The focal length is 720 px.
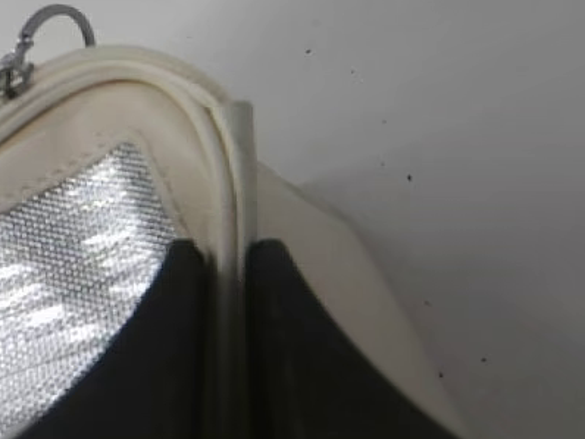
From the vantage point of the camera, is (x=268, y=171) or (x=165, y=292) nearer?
(x=165, y=292)

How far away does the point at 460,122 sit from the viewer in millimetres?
252

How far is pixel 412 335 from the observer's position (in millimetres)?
245

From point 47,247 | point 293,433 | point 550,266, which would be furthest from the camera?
point 550,266

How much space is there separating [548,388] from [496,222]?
5.2 centimetres

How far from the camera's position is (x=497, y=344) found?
0.776 feet

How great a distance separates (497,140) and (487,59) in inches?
1.17

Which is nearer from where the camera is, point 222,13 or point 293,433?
point 293,433

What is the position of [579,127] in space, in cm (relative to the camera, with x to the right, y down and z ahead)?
(9.2, -3.0, 24.0)

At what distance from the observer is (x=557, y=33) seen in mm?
248

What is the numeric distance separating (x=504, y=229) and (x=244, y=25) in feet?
0.418

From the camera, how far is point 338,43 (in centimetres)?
27.2

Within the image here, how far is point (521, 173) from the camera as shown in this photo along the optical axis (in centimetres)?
24.4

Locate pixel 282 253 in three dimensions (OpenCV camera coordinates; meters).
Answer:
(-0.002, 0.005, 0.113)

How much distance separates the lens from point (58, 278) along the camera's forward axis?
0.133 m

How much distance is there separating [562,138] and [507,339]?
67 mm

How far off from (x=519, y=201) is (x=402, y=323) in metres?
0.055

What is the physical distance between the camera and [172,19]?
29.7cm

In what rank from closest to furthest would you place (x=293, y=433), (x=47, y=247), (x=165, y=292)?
1. (x=293, y=433)
2. (x=165, y=292)
3. (x=47, y=247)

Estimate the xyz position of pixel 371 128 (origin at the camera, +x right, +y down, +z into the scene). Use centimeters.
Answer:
(2.8, -3.3, 26.2)

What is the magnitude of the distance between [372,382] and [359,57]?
0.203m

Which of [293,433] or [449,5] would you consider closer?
[293,433]

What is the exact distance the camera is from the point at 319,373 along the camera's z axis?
8.2cm
